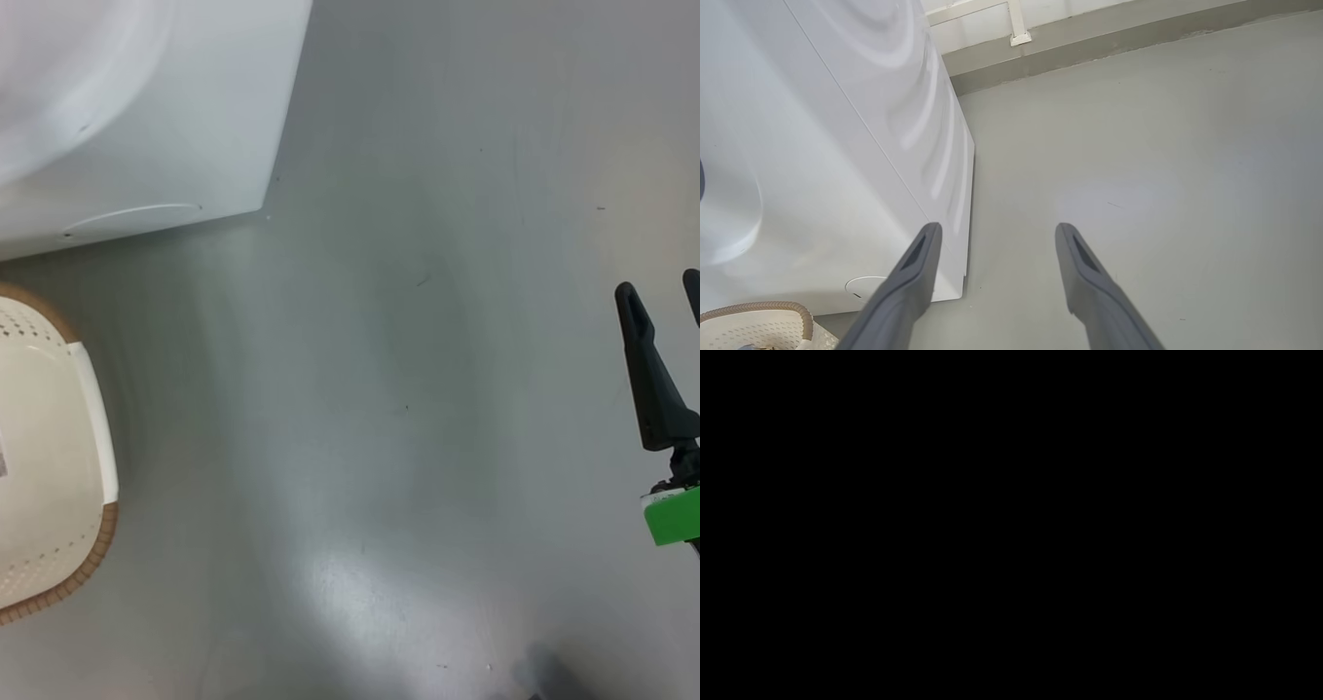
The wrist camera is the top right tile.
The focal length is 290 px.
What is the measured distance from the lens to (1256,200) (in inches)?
17.71

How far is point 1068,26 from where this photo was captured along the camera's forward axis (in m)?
0.97

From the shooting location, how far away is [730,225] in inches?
12.05

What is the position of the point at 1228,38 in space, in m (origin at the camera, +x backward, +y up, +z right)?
(-0.798, 0.362, 0.578)

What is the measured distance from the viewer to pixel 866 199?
26.4 centimetres

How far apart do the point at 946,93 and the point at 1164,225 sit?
1.440 ft

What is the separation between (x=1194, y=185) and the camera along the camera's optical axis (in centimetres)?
49.7

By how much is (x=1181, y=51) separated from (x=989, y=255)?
76.0cm

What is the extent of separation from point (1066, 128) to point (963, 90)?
40.2cm

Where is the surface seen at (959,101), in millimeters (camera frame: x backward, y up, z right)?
(-923, 237, -166)

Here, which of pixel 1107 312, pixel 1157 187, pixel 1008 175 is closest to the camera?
pixel 1107 312

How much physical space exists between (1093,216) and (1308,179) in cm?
32.4

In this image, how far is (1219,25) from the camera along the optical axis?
84.1 cm

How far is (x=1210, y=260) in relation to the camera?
40.4 centimetres

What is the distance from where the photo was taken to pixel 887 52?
0.34 metres

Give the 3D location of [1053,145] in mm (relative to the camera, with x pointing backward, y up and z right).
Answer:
(-663, 67, 94)

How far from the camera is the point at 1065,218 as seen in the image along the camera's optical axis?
0.51m

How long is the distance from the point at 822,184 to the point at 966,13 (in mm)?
789

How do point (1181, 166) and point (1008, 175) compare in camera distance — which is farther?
point (1008, 175)

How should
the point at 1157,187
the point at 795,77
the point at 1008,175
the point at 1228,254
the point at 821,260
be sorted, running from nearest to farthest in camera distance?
the point at 795,77, the point at 821,260, the point at 1228,254, the point at 1157,187, the point at 1008,175

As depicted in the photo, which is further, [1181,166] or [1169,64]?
[1169,64]

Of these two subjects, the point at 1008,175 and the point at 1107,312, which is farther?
the point at 1008,175

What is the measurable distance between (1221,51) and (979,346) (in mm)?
880
